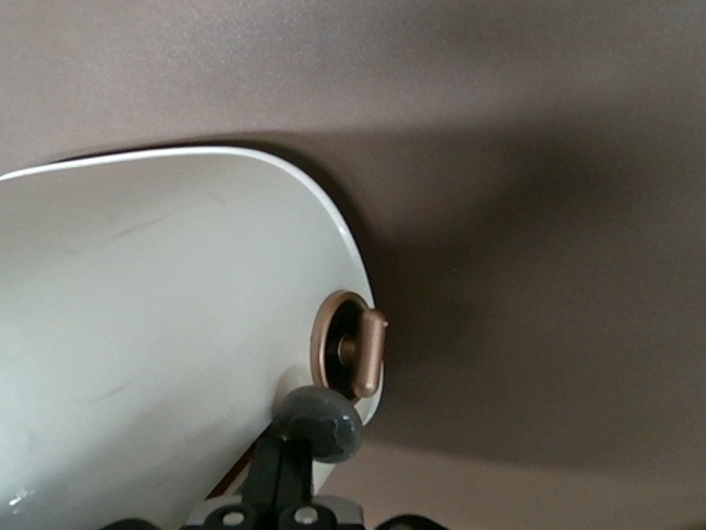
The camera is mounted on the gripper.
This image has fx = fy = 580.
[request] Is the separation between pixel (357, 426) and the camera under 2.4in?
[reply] No.
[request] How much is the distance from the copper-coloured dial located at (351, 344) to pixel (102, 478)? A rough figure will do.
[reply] 4in.
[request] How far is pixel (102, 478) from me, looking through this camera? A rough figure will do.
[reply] 4in.
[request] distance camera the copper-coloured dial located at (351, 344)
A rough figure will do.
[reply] 8in.
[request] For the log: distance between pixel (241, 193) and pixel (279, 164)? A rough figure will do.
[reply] 1in.
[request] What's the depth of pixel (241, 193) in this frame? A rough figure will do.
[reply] 7in.
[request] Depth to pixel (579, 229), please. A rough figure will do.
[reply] 7in.
